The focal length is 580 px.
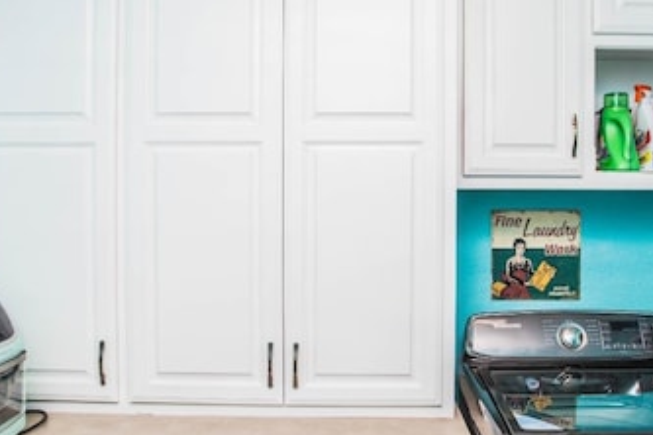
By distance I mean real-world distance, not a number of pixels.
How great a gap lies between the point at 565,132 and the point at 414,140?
463 mm

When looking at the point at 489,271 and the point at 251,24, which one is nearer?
the point at 251,24

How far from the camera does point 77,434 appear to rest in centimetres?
152

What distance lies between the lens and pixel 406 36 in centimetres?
155

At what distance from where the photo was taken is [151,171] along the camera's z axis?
1.61 meters

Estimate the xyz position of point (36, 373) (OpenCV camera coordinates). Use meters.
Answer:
(-0.81, 0.44, 1.65)

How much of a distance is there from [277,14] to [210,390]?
3.45ft

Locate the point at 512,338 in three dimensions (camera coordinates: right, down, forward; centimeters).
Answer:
(56, 36, 169)

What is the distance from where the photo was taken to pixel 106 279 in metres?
1.62

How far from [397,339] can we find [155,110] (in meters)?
0.91

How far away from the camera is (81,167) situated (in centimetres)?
163

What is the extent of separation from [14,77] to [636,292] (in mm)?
2044

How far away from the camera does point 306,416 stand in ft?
5.27

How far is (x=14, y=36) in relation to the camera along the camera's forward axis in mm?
1634

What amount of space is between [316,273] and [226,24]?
72 centimetres

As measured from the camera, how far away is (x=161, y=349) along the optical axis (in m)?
1.62

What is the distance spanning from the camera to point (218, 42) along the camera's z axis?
62.6 inches

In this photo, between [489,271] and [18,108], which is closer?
[18,108]

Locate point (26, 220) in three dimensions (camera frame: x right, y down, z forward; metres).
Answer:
(-0.83, 0.01, 1.64)

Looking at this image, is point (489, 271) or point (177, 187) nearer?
point (177, 187)

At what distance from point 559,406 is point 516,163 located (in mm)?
670
